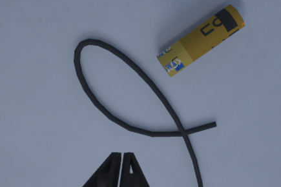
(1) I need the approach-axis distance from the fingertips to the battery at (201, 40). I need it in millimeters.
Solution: roughly 99 mm
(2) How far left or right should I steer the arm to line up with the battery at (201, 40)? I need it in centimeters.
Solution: 5.3 cm right
